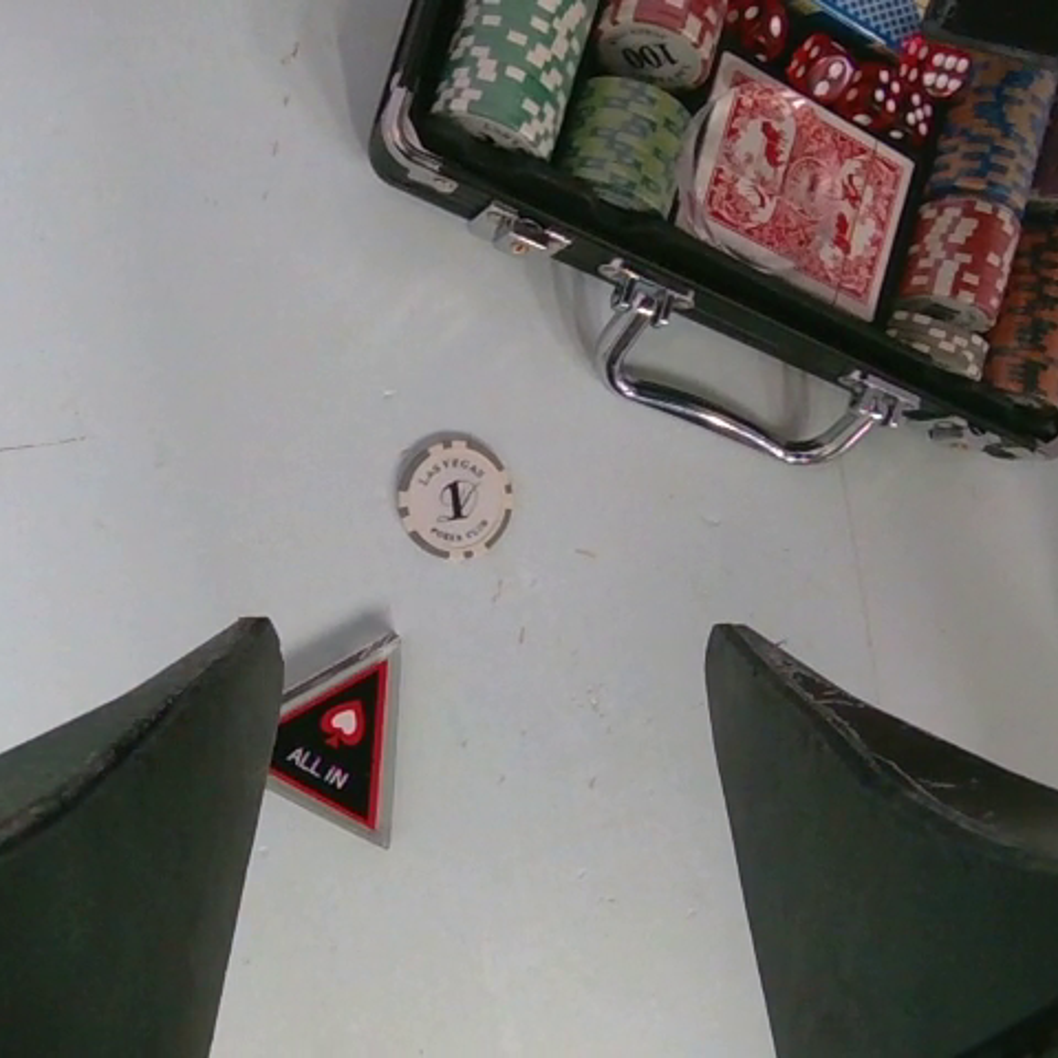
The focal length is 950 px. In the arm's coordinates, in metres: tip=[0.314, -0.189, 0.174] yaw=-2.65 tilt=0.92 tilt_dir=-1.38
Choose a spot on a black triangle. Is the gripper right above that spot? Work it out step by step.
Black triangle: pixel (327, 759)
Going straight down, the gripper lands at: (300, 574)
Offset right in the picture: about 0.007 m
Offset up in the picture: about -0.058 m
Picture right, in the arm's axes = (cos(yaw), sin(yaw)) = (cos(-2.65), sin(-2.65)) = (-0.882, -0.472)
Picture up, in the arm's axes = (-sin(yaw), cos(yaw)) = (0.472, -0.882)
Move = offset right * picture right + offset up * picture up = 0.007 * (-0.882, -0.472) + (-0.058) * (0.472, -0.882) = (-0.034, 0.048) m
New position = tip + move = (0.314, -0.189) + (-0.034, 0.048) = (0.280, -0.141) m
Length of the move = sqrt((-0.034)^2 + 0.048^2) = 0.059 m
Lined up (within 0.02 m)? 0.059 >= 0.02, so no
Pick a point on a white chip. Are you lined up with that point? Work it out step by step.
White chip: pixel (450, 486)
Going straight down, the gripper lands at: (300, 574)
Offset right in the picture: about 0.050 m
Offset up in the picture: about 0.029 m
Picture right, in the arm's axes = (cos(yaw), sin(yaw)) = (cos(-2.65), sin(-2.65)) = (-0.882, -0.472)
Picture up, in the arm's axes = (-sin(yaw), cos(yaw)) = (0.472, -0.882)
Move = offset right * picture right + offset up * picture up = 0.050 * (-0.882, -0.472) + 0.029 * (0.472, -0.882) = (-0.030, -0.049) m
New position = tip + move = (0.314, -0.189) + (-0.030, -0.049) = (0.284, -0.238) m
Length of the move = sqrt((-0.030)^2 + (-0.049)^2) = 0.057 m
Lined up (within 0.02 m)? 0.057 >= 0.02, so no
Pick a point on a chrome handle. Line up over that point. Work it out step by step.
Chrome handle: pixel (646, 298)
Going straight down, the gripper lands at: (300, 574)
Offset right in the picture: about 0.107 m
Offset up in the picture: about 0.090 m
Picture right, in the arm's axes = (cos(yaw), sin(yaw)) = (cos(-2.65), sin(-2.65)) = (-0.882, -0.472)
Picture up, in the arm's axes = (-sin(yaw), cos(yaw)) = (0.472, -0.882)
Move = offset right * picture right + offset up * picture up = 0.107 * (-0.882, -0.472) + 0.090 * (0.472, -0.882) = (-0.052, -0.130) m
New position = tip + move = (0.314, -0.189) + (-0.052, -0.130) = (0.262, -0.319) m
Length of the move = sqrt((-0.052)^2 + (-0.130)^2) = 0.140 m
Lined up to begin with (within 0.02 m)? 0.140 >= 0.02, so no
